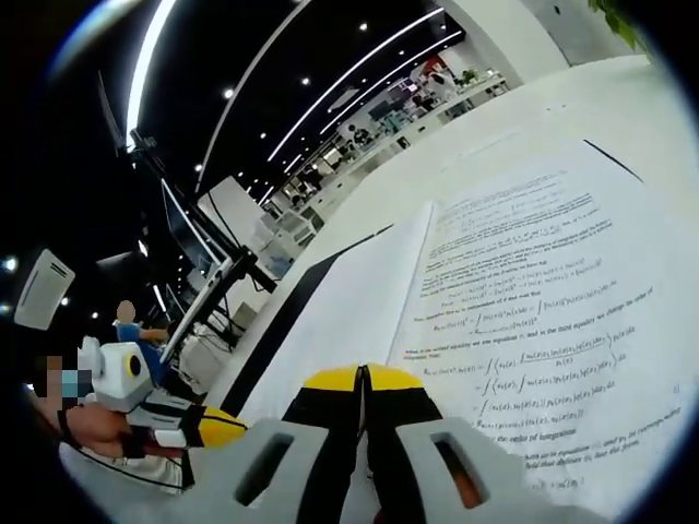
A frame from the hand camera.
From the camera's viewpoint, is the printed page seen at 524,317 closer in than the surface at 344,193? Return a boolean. True
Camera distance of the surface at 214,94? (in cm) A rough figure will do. 201 centimetres.
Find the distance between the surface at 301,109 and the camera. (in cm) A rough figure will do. 418 centimetres.
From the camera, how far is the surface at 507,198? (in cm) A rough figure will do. 15 centimetres.
